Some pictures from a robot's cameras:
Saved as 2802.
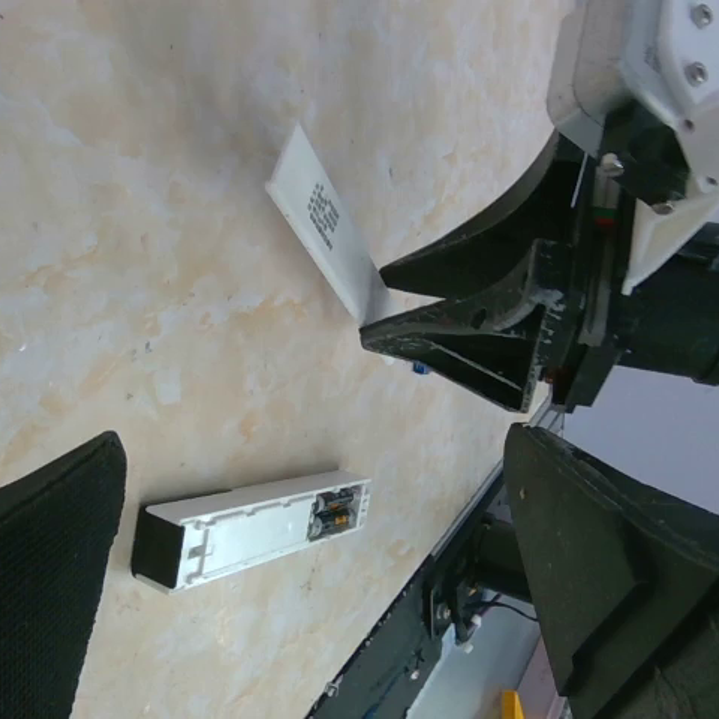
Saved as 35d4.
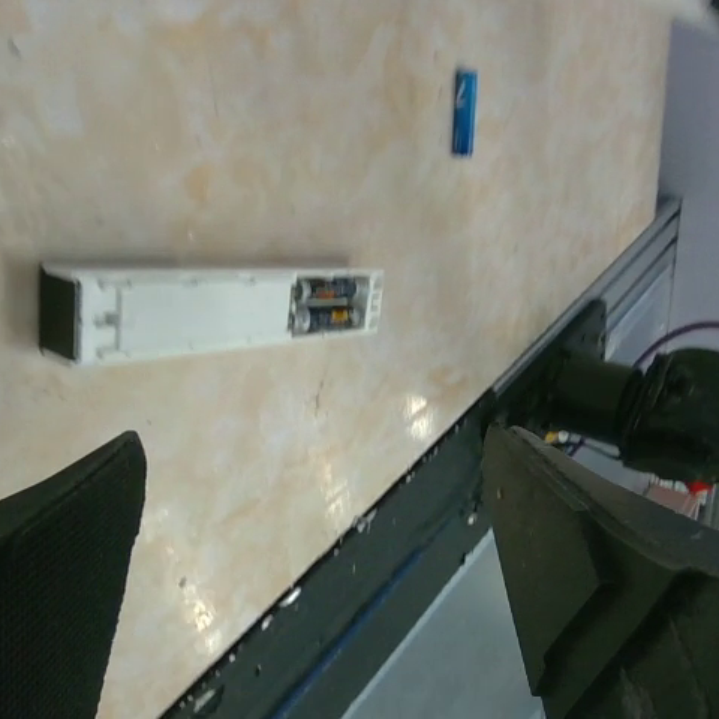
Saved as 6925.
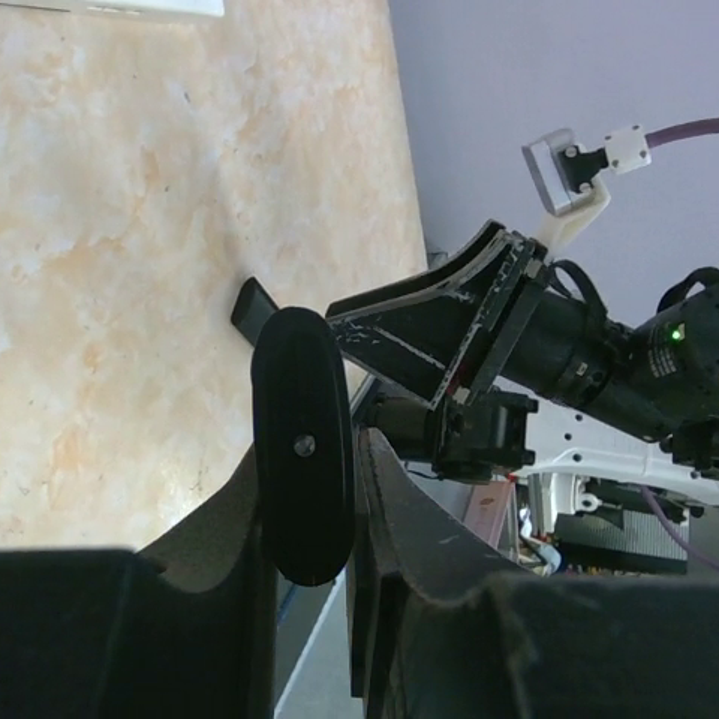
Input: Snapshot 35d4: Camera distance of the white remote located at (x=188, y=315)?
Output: 8.5 in
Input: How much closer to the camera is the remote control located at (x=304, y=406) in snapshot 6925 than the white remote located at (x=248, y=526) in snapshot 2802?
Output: 6.8 in
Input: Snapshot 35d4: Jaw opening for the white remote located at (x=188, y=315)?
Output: 1.1 in
